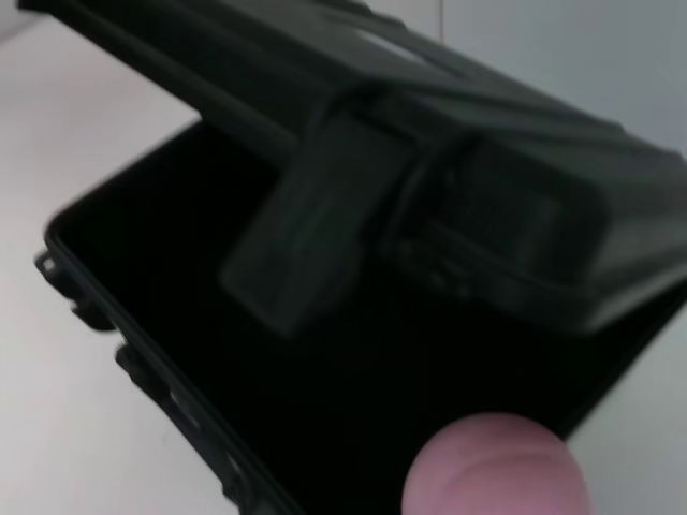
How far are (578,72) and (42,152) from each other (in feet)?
1.317

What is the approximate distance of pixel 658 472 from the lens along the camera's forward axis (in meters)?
0.330

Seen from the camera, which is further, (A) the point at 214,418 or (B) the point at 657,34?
(B) the point at 657,34

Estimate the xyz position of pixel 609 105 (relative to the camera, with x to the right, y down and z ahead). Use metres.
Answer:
(0.195, -0.101, 0.463)

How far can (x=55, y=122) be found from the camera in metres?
0.538

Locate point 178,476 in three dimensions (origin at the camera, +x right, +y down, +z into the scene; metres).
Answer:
(-0.078, 0.120, 0.358)

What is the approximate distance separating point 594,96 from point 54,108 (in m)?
0.415

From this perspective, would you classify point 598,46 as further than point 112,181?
Yes

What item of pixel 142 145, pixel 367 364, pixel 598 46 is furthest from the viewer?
pixel 142 145

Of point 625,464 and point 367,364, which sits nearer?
point 625,464

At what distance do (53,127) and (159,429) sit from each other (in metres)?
0.284

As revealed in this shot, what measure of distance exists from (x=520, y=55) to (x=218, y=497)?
360 mm

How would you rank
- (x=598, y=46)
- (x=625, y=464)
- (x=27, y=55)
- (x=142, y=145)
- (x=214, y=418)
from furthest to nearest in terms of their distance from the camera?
1. (x=27, y=55)
2. (x=142, y=145)
3. (x=598, y=46)
4. (x=625, y=464)
5. (x=214, y=418)

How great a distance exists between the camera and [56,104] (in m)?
0.550

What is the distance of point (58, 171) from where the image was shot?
51.0 cm

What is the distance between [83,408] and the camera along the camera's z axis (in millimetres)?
388

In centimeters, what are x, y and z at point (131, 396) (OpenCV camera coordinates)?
(-11.3, 8.4, 38.9)

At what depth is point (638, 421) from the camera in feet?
1.129

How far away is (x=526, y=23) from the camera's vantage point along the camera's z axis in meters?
0.473

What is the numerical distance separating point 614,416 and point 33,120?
471 millimetres

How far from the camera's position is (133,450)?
370mm

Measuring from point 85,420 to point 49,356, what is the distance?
0.052 metres

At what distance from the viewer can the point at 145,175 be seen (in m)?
0.378
